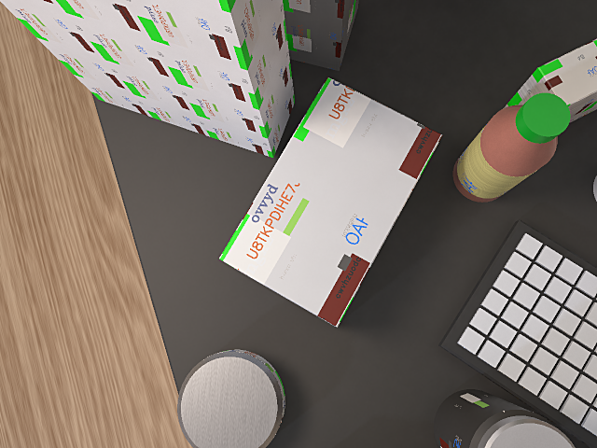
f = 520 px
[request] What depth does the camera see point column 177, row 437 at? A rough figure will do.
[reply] 116 cm
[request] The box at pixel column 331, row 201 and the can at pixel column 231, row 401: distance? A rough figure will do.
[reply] 18 cm
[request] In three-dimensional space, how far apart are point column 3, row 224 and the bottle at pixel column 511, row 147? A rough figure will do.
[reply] 127 cm
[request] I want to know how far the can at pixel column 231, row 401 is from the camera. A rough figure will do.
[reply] 41 cm
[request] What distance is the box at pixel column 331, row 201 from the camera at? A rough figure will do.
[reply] 40 cm
